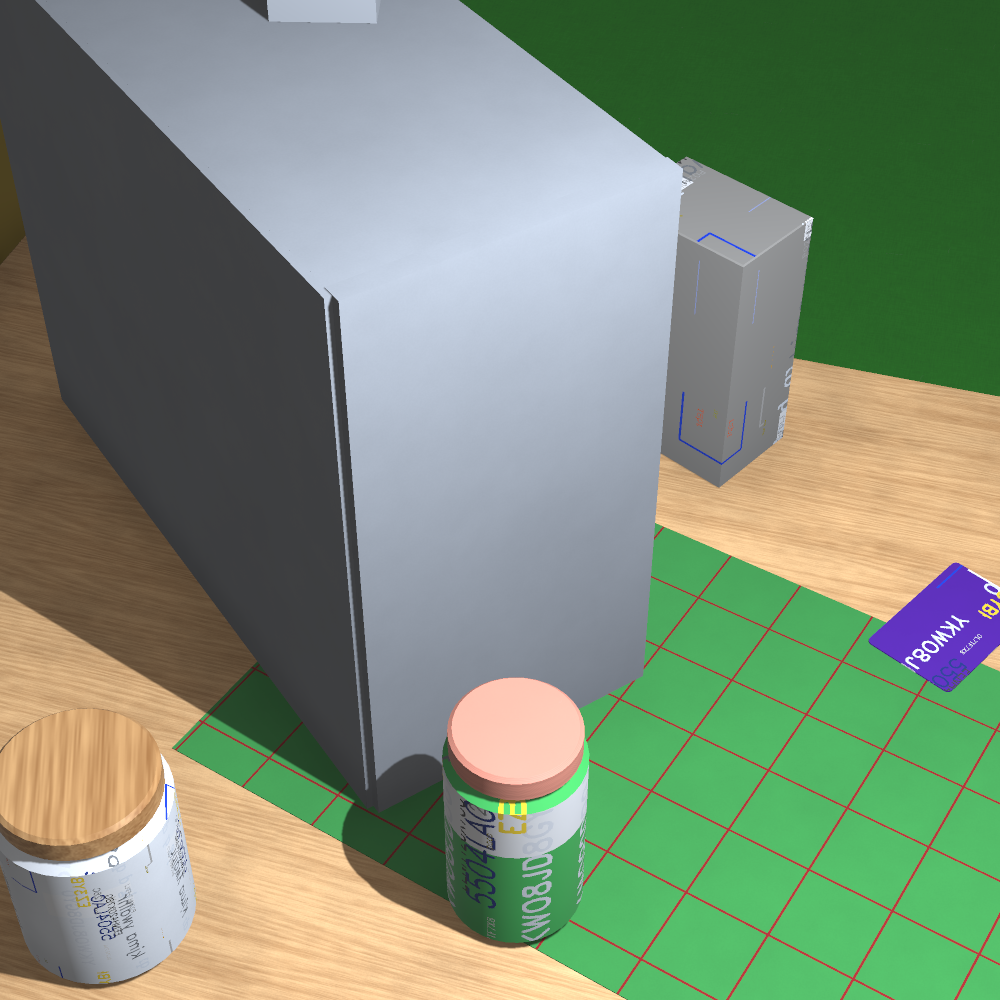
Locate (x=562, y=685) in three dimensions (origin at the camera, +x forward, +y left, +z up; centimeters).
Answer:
(94.6, -3.2, -9.6)

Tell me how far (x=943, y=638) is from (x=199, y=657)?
1.341ft

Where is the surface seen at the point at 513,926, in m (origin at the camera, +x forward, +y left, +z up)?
(0.849, -0.006, -0.199)

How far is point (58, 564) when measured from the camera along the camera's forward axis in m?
1.049

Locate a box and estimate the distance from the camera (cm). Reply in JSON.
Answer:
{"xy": [731, 323], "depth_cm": 101.1}

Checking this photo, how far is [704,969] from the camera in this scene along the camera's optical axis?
854 millimetres

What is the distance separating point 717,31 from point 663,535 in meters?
1.877

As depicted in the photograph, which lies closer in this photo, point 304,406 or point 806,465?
point 304,406

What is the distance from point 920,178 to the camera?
8.152 ft

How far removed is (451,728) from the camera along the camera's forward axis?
0.799 meters

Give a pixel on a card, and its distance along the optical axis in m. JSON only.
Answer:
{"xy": [945, 628], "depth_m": 1.009}

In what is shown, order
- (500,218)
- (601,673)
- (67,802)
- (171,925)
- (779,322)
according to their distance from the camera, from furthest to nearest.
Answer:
(779,322), (601,673), (171,925), (67,802), (500,218)

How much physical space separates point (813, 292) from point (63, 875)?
1.677 metres

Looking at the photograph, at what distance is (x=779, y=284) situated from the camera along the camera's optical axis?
1023mm

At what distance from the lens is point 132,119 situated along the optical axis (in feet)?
2.675

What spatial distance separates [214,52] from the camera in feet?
2.741

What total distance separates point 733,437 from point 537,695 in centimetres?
31.4

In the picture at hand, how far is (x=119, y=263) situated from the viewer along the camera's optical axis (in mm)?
923

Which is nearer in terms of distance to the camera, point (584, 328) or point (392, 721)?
point (584, 328)
